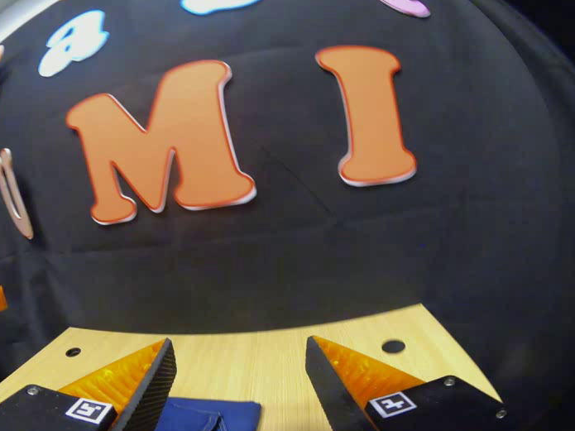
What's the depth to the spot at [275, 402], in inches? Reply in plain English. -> The spot at [275, 402] lies at roughly 14.3 in from the camera.
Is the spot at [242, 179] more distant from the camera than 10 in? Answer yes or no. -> yes
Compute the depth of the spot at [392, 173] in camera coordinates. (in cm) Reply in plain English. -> Relative to the camera, the spot at [392, 173] sits at a depth of 48.9 cm.
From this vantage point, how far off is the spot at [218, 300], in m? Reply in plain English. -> From the viewpoint of this photo, the spot at [218, 300] is 0.566 m away.
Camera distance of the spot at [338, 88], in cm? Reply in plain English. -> The spot at [338, 88] is at a depth of 43.3 cm.
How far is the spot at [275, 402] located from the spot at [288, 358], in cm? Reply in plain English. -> distance from the spot at [275, 402] to the spot at [288, 358] is roughly 14.0 cm
